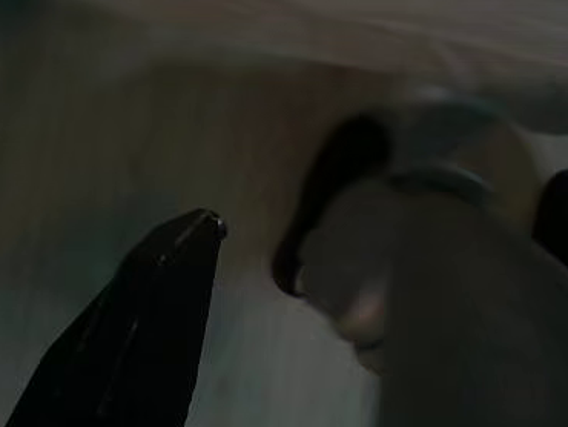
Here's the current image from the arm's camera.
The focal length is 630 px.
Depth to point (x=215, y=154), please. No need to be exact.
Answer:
Roughly 58 centimeters
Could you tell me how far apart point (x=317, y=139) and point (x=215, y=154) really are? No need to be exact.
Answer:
Roughly 9 centimeters
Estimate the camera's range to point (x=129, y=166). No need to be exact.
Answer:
Roughly 59 centimeters
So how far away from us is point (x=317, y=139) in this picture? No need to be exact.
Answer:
Roughly 57 centimeters
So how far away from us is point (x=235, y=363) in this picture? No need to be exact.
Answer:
Roughly 62 centimeters
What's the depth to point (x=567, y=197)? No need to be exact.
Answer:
Roughly 57 centimeters
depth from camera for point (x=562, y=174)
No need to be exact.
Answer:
Roughly 57 centimeters
